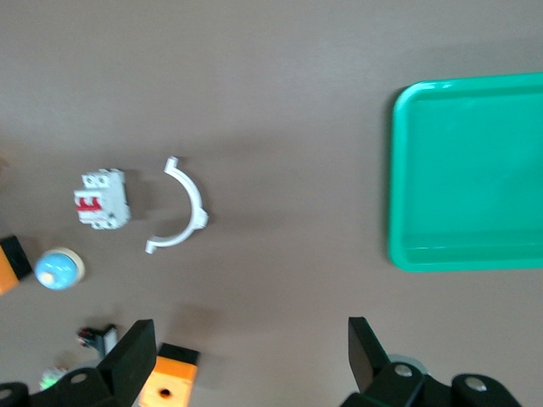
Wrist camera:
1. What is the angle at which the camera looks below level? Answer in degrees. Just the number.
73
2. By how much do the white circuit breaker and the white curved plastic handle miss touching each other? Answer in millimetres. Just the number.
37
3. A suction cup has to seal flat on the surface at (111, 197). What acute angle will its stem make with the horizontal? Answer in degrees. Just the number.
0
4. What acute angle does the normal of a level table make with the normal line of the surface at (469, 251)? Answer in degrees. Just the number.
57
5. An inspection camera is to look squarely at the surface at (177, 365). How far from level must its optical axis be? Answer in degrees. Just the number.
5
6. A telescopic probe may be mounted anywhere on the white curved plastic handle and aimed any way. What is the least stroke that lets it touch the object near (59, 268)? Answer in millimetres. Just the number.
114
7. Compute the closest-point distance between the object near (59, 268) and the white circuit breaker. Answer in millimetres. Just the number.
86
